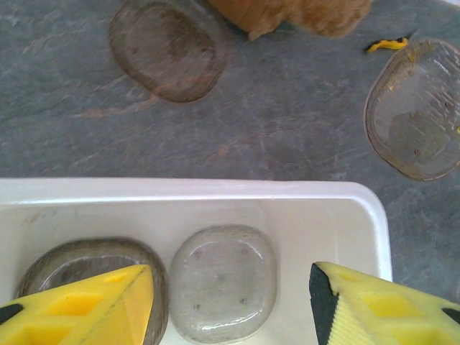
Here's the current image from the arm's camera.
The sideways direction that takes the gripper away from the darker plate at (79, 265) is right.
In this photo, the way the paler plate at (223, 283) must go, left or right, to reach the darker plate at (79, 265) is left.
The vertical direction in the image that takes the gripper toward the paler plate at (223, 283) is down.
